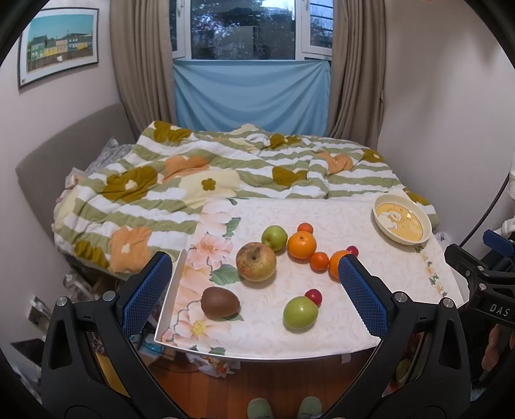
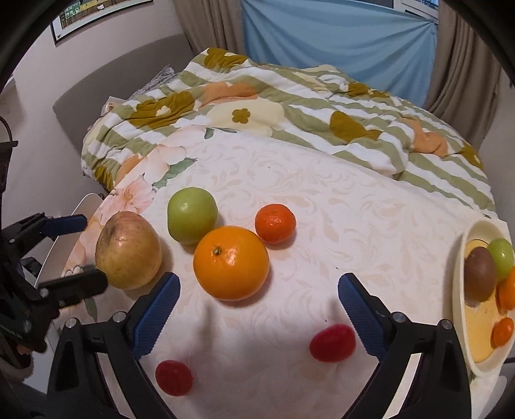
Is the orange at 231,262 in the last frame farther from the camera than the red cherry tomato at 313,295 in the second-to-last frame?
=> no
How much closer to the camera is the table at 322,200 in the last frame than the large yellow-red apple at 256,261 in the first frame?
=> 12 cm
